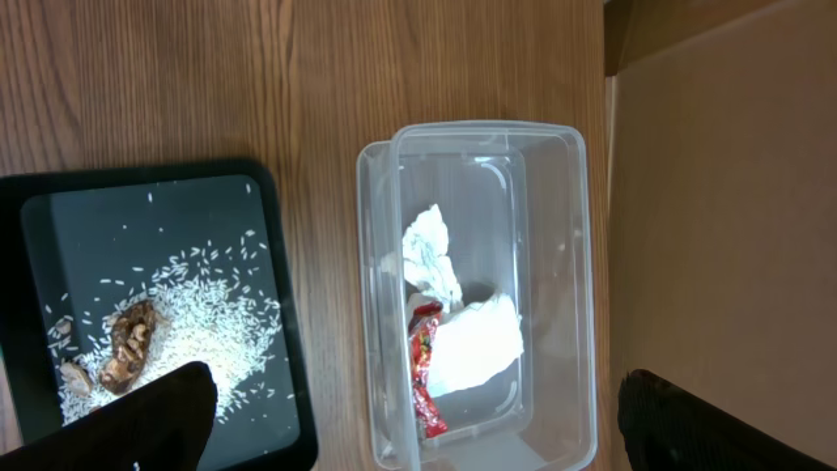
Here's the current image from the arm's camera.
From this photo, how wide is the brown food scrap @ (135, 325)? Round it.
Approximately 3 centimeters.
Length of the brown food scrap @ (135, 325) (longest side)? Round it.
About 7 centimeters, I think.
How far apart are the red wrapper @ (428, 313) and the black tray @ (47, 270) in real space, point to point? Round it.
Somewhere around 29 centimeters.
